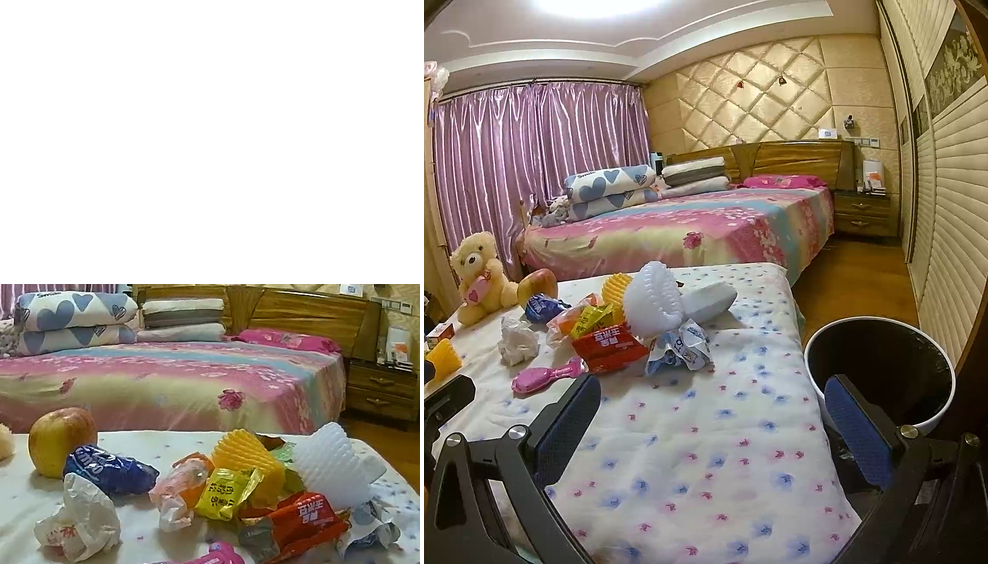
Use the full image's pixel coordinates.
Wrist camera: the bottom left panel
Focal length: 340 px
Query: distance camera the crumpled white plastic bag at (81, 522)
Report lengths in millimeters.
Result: 249 millimeters
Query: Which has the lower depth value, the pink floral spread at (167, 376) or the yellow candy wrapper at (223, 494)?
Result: The yellow candy wrapper
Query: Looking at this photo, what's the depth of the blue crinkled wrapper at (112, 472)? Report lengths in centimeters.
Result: 34 centimeters
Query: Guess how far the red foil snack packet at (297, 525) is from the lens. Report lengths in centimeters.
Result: 26 centimeters
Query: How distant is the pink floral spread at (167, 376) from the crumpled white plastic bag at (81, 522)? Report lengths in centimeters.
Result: 72 centimeters
